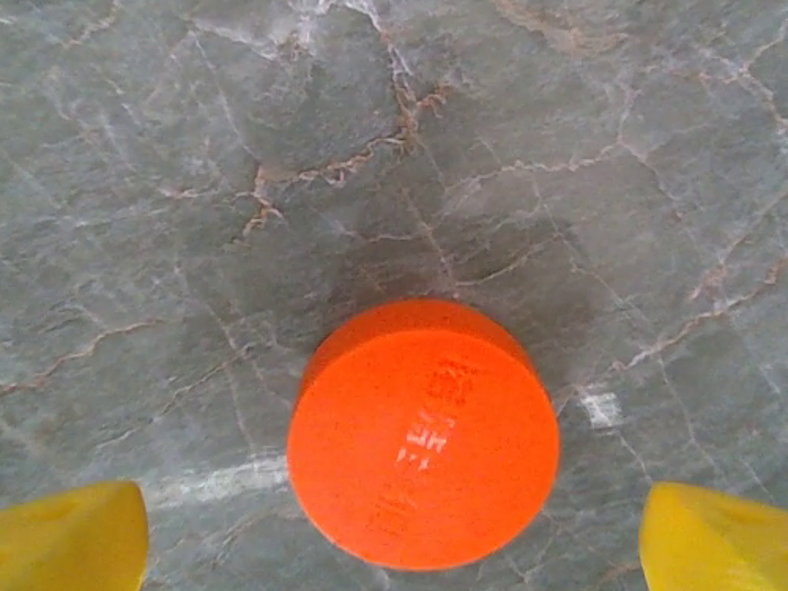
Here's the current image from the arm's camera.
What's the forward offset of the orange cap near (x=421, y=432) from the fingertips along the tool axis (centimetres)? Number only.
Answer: 1.9
